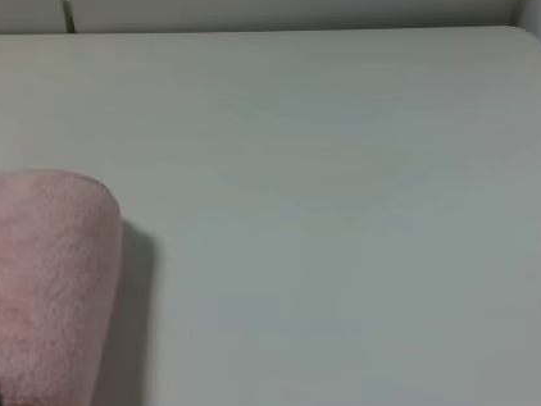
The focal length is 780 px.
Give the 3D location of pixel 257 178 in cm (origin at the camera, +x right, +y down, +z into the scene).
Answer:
(-0.9, -1.7, 54.9)

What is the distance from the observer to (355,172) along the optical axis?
0.558 m

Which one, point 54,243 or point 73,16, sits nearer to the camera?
point 54,243

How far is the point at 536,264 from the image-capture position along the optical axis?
49.6 cm

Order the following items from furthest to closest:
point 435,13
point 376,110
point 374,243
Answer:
1. point 435,13
2. point 376,110
3. point 374,243

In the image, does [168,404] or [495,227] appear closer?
[168,404]

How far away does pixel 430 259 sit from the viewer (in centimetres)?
49.5

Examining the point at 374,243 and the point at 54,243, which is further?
the point at 374,243

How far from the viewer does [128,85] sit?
637 millimetres

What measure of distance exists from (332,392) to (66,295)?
150 millimetres

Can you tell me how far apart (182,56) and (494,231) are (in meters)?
0.307

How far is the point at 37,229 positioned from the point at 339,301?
0.583ft

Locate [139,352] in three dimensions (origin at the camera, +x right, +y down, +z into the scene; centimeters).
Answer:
(-7.3, 8.4, 43.6)

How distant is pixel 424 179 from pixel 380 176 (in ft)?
0.104

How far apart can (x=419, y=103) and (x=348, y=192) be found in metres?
0.130

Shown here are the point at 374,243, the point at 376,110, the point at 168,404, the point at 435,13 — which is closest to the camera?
the point at 168,404

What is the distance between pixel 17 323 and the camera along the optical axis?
0.382 meters

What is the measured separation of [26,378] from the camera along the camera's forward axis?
361 millimetres

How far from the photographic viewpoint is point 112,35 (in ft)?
2.318

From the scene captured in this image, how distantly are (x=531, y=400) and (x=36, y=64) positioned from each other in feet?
1.527

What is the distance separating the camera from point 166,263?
48.6 cm

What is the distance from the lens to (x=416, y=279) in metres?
0.482

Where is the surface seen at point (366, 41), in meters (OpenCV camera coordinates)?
(0.085, -0.143, 0.696)
